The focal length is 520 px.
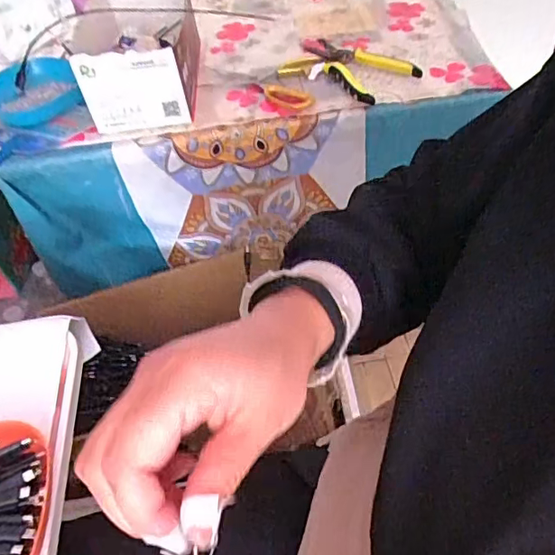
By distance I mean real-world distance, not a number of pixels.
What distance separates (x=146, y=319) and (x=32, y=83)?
1.206ft

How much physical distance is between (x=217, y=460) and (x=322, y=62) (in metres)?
0.639

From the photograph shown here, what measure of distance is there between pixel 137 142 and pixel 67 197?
12.6cm

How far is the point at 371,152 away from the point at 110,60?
13.01 inches

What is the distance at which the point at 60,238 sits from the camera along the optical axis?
30.12 inches

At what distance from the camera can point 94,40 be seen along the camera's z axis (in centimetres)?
70.3

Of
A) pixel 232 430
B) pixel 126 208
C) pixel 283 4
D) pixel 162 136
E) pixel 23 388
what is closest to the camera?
pixel 232 430

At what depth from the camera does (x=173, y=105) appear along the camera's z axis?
2.199 ft

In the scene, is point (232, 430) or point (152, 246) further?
point (152, 246)

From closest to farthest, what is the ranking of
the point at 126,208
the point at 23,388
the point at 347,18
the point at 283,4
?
1. the point at 23,388
2. the point at 126,208
3. the point at 347,18
4. the point at 283,4

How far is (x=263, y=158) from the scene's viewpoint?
0.700 m

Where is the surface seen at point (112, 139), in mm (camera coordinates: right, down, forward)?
(-207, -173, 692)

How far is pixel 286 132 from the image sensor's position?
67.8 centimetres

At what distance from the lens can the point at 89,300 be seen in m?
0.828

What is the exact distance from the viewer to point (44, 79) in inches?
30.19

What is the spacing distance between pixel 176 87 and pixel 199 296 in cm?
32.8

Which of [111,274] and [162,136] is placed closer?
[162,136]

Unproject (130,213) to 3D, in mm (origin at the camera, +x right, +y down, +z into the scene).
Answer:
(-202, -87, 749)

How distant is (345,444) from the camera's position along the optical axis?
38.8 cm

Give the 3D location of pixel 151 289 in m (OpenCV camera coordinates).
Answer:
(-0.198, 0.020, 0.839)

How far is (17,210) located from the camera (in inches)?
28.39

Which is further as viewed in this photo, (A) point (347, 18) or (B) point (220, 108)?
(A) point (347, 18)

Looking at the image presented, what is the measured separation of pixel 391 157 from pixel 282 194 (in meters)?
0.156
